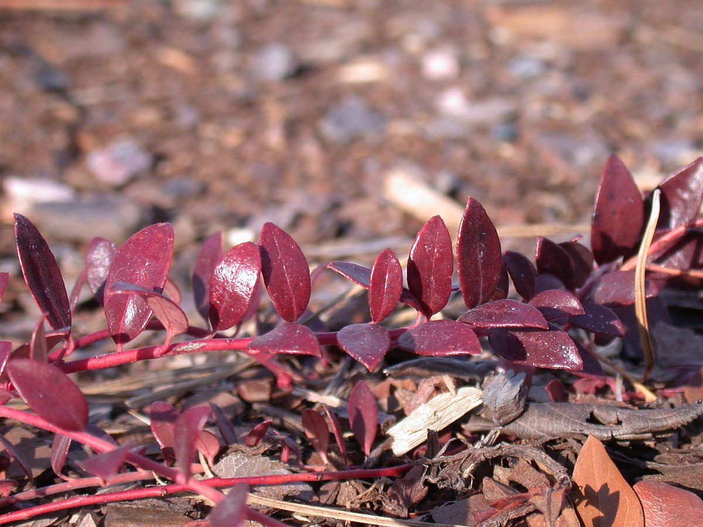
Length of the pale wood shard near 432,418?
It's 1.3 centimeters long.
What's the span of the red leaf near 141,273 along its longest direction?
close to 1.4 centimeters
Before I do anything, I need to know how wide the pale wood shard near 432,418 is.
About 0.4 centimeters, judging by the image.
